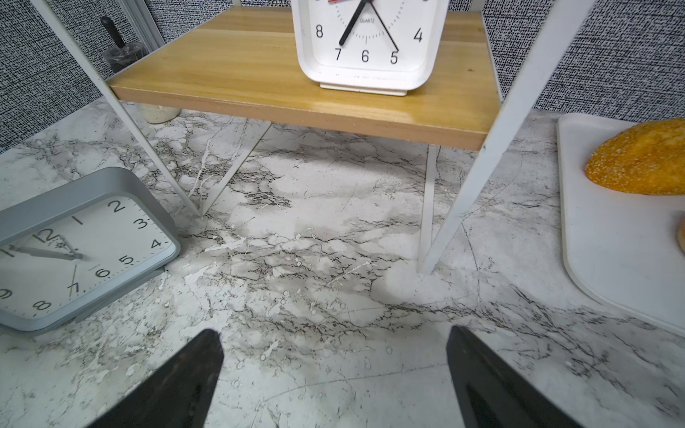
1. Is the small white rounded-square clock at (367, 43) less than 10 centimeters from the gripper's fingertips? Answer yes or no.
no
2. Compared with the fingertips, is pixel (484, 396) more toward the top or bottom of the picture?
bottom
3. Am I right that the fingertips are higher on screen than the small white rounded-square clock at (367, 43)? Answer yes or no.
no
